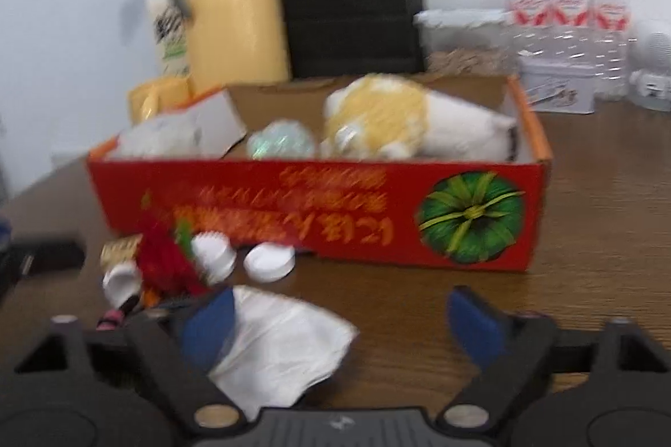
Query: Tell me how far into the scene the white bottle cap seen at x=268, y=262 sits, measured from the camera.
A) 0.12 metres
B) 0.26 metres
Result: B
Query: How far does the white container seen at x=557, y=87 lie from the point of view of this shot?
A) 0.94 metres
B) 0.26 metres
C) 0.49 metres
D) 1.80 metres
Result: C
Query: teleop here, will the white bottle cap seen at x=268, y=262 fit between the pads at 0.06 metres open?
A) Yes
B) No
Result: A
Query: What's the camera depth reading for the white tissue seen at x=290, y=344?
A) 0.30 metres
B) 0.16 metres
Result: B
Query: Let me know the depth of the red box.
A) 1.60 metres
B) 0.44 metres
C) 0.23 metres
D) 0.84 metres
Result: C
